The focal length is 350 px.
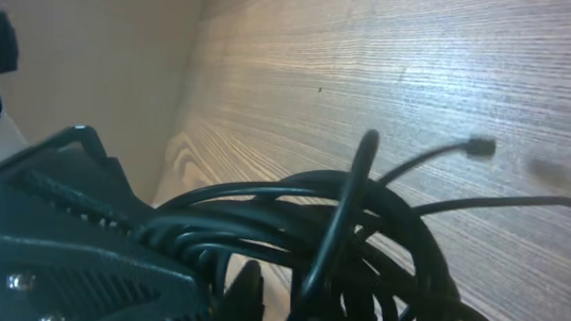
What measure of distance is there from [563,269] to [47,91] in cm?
92.9

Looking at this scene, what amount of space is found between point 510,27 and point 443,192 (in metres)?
0.119

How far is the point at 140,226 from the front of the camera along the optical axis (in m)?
0.107

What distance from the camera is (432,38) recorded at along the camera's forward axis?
0.902 feet

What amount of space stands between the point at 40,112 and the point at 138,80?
0.746ft

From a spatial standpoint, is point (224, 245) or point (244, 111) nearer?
point (224, 245)

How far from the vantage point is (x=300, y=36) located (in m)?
0.443

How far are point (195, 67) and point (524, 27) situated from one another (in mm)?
727

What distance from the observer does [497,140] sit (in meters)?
0.222

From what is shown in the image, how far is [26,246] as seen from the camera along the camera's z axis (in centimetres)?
9.7

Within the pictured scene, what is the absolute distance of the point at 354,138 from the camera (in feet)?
1.084

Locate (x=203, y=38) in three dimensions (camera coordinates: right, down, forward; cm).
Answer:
(-19.4, -29.0, 80.6)

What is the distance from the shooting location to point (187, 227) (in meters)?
0.101

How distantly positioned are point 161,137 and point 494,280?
840mm

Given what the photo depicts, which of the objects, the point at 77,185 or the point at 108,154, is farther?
the point at 108,154

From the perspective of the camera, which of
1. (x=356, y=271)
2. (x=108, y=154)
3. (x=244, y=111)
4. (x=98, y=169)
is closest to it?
(x=356, y=271)

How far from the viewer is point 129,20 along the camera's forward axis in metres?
0.796

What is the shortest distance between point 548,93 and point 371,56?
6.19 inches

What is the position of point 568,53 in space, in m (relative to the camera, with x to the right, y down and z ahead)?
(0.163, -0.061, 0.197)

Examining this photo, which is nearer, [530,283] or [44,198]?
[44,198]

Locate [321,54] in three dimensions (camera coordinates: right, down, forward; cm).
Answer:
(4.2, -12.3, 39.8)

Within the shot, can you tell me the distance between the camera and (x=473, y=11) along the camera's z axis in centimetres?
24.8

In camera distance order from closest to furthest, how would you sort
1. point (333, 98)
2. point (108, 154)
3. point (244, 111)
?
point (333, 98) → point (244, 111) → point (108, 154)
